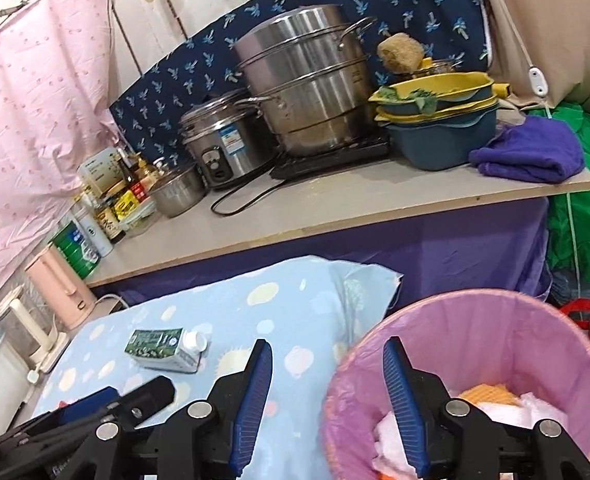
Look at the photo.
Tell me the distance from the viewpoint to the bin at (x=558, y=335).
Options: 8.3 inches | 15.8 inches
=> 8.3 inches
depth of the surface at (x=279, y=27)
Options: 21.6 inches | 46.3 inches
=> 21.6 inches
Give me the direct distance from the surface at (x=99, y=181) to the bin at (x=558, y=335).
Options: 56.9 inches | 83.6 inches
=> 56.9 inches
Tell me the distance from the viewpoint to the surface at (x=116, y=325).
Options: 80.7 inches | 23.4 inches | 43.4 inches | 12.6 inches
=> 23.4 inches
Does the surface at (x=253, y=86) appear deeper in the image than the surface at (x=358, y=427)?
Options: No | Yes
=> Yes
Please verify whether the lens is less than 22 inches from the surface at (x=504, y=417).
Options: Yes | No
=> Yes
